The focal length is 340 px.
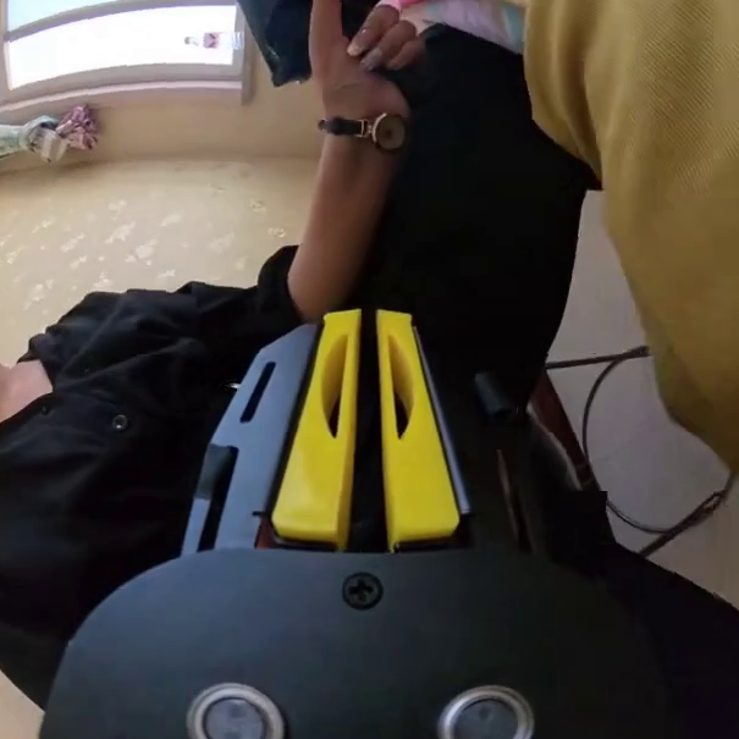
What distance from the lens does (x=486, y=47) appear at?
0.185m

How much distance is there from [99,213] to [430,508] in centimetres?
134.7

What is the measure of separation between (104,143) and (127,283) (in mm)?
882

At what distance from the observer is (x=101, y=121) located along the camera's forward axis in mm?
894

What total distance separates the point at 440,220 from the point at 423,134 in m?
0.073

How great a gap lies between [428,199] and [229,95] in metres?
1.312

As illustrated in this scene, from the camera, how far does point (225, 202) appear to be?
39.96 inches

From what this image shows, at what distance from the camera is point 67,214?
833 mm

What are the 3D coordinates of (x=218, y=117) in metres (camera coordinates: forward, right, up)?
(1.041, -0.609, 0.986)

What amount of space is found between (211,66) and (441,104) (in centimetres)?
136.2

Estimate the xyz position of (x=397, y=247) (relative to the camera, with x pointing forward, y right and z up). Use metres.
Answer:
(0.260, 0.023, 0.097)

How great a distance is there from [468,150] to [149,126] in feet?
4.863

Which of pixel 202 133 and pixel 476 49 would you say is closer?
pixel 476 49

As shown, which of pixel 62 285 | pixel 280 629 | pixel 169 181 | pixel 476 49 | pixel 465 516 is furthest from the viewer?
pixel 169 181

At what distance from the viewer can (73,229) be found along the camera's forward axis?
804 millimetres

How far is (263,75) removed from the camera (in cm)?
94.2

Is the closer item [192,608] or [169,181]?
[192,608]

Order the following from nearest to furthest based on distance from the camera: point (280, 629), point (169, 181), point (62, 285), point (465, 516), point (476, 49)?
1. point (280, 629)
2. point (465, 516)
3. point (476, 49)
4. point (62, 285)
5. point (169, 181)

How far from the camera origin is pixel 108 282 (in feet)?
2.427

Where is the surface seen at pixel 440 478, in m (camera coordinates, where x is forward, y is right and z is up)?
(0.071, 0.015, -0.023)

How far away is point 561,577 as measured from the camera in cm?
4.9

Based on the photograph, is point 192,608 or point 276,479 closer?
point 192,608

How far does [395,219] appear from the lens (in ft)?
0.836
